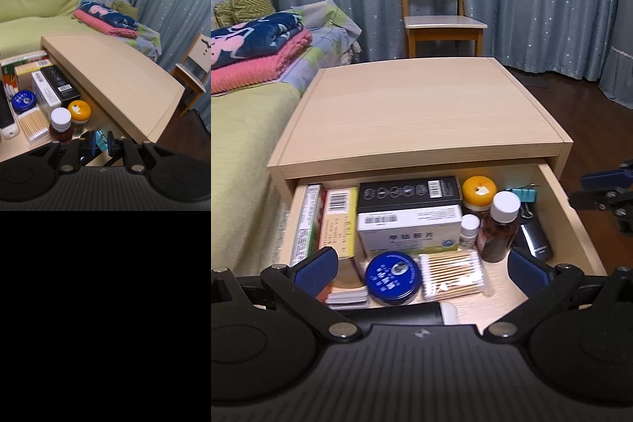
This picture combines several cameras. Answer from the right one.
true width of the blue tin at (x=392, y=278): 6.4 cm
